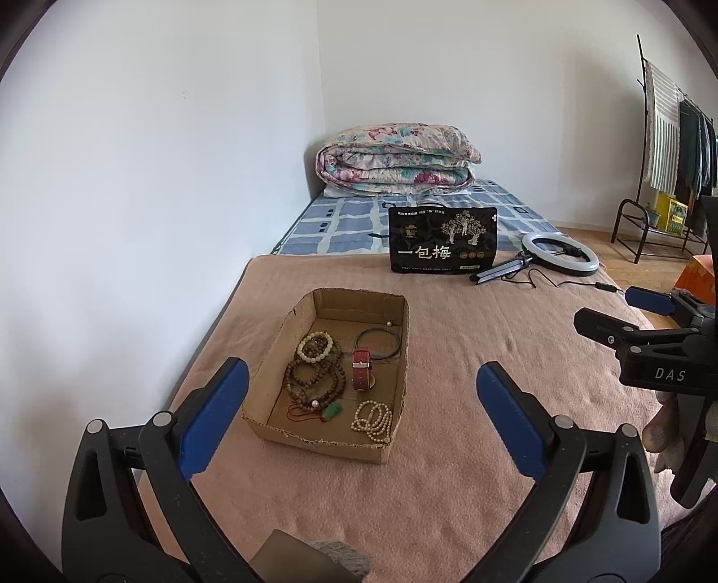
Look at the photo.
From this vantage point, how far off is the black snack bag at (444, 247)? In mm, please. 565mm or so.
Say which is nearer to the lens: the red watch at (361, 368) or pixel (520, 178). The red watch at (361, 368) is nearer.
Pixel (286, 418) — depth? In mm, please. That's 317mm.
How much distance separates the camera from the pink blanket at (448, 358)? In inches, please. Depth: 15.6in.
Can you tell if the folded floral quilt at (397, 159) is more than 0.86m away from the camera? yes
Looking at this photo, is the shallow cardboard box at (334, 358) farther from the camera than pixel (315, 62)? no
